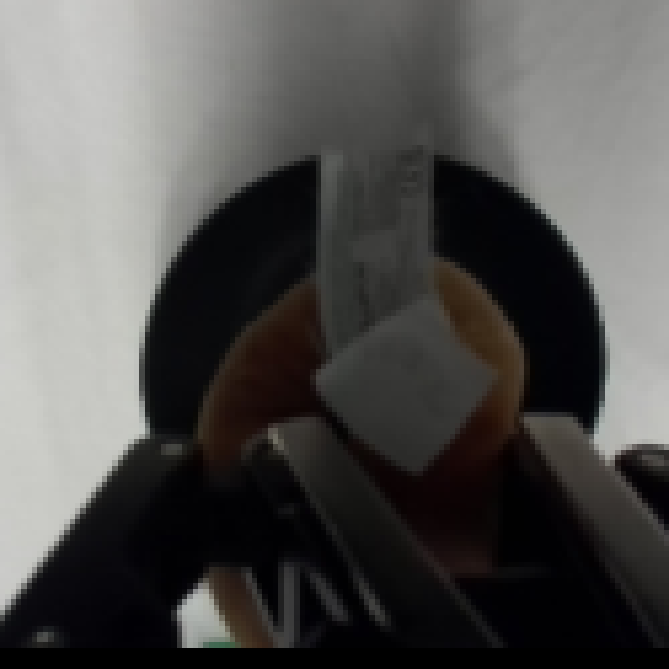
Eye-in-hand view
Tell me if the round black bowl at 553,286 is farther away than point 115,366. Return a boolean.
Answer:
false
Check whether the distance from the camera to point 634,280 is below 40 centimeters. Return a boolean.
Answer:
true
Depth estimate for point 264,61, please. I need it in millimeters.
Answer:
roughly 268 millimeters
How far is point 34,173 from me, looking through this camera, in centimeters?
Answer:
roughly 27.5 centimeters
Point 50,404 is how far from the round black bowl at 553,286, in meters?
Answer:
roughly 0.231 meters
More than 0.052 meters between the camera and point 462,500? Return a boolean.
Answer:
true
